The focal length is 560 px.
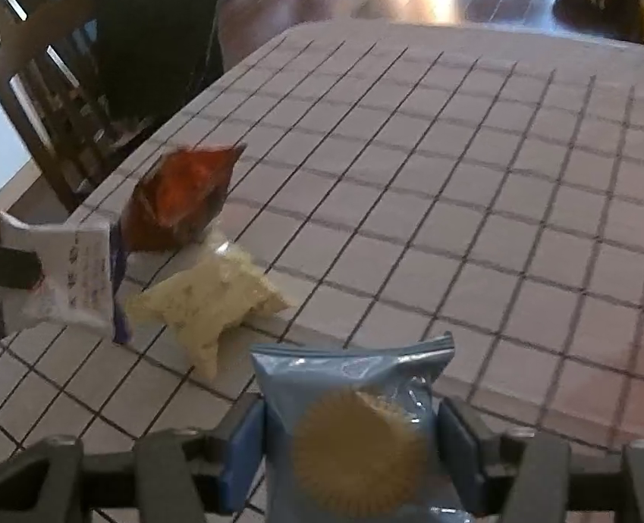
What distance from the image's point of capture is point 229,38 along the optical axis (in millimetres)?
2659

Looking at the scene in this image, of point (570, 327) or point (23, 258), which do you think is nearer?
point (23, 258)

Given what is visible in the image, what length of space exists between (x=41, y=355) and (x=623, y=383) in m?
0.373

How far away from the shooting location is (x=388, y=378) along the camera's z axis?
134mm

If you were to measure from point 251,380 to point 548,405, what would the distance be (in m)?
0.164

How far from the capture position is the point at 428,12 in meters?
2.503

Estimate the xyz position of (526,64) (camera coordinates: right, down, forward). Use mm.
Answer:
(197, -194, 500)

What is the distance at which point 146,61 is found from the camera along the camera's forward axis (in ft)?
3.608

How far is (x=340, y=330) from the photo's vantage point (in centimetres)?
32.9

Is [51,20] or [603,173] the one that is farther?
[51,20]

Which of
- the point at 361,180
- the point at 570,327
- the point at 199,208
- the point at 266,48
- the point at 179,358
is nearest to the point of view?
the point at 570,327

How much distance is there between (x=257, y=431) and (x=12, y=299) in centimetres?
14.9

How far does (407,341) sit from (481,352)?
4.2 cm

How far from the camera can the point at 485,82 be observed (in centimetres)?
48.6

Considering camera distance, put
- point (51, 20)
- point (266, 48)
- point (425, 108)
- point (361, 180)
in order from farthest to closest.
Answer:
1. point (51, 20)
2. point (266, 48)
3. point (425, 108)
4. point (361, 180)

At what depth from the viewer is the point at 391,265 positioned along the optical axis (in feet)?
1.170

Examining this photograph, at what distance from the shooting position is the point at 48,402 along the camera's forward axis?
0.331 meters

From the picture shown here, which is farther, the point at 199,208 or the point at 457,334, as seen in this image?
the point at 199,208

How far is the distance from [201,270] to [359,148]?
193mm

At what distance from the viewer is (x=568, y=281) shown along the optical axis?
0.318 metres

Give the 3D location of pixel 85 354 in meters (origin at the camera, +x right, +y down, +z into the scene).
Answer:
(-0.161, 0.062, 0.355)

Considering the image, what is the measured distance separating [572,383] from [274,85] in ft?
1.360

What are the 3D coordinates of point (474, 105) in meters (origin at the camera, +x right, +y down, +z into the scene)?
(0.130, -0.136, 0.463)
